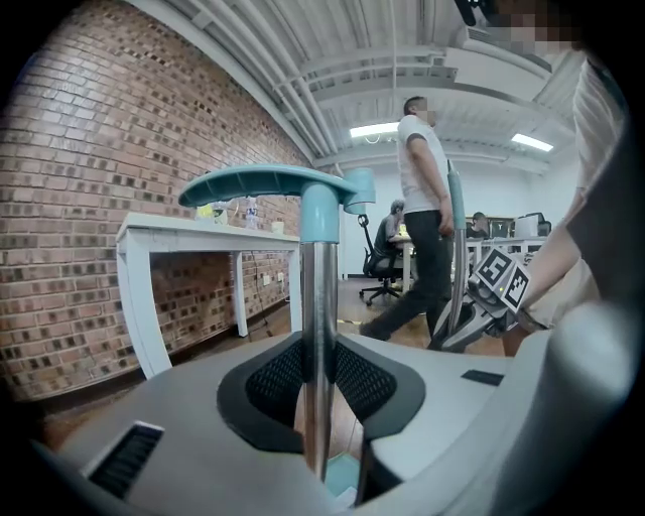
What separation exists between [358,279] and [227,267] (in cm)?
279.5

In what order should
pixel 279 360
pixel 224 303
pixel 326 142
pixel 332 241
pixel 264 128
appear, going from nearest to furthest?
pixel 279 360, pixel 332 241, pixel 224 303, pixel 264 128, pixel 326 142

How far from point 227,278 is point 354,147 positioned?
333.5cm

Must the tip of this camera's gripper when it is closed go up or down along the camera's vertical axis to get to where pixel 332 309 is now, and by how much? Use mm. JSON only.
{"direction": "up", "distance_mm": 20}

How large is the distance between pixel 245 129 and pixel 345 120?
6.364ft

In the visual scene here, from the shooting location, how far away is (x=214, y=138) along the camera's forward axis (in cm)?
87.8

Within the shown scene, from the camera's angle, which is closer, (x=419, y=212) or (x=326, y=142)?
(x=419, y=212)

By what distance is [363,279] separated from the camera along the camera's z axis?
330.9cm

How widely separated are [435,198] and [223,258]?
1419 millimetres

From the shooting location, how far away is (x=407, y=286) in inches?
53.91

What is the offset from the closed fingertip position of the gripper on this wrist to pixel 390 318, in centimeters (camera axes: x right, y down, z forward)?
(41.5, 33.3, 69.9)

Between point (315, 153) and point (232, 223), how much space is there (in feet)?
8.778

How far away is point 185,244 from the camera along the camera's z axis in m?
0.334

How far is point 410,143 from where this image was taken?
0.560m

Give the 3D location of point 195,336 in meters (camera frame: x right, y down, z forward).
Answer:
(-0.849, 0.568, 0.797)

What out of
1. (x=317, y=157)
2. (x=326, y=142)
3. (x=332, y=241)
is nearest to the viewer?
(x=332, y=241)

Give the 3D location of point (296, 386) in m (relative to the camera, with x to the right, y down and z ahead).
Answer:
(-0.013, 0.081, 0.075)

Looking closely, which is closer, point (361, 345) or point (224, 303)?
point (361, 345)

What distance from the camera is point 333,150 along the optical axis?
2.744m

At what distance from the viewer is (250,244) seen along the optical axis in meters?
0.582

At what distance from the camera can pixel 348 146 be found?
9.546 feet

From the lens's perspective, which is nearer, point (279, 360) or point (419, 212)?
point (279, 360)

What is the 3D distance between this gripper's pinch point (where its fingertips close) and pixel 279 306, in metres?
1.826

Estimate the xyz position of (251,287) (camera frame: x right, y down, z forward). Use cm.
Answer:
(-64.1, 32.5, 136.5)

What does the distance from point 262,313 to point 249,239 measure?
1180mm

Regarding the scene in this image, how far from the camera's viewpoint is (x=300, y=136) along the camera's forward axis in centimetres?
230.5

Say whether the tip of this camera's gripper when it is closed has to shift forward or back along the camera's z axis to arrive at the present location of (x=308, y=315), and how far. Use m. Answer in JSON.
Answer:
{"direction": "back", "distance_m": 0.023}
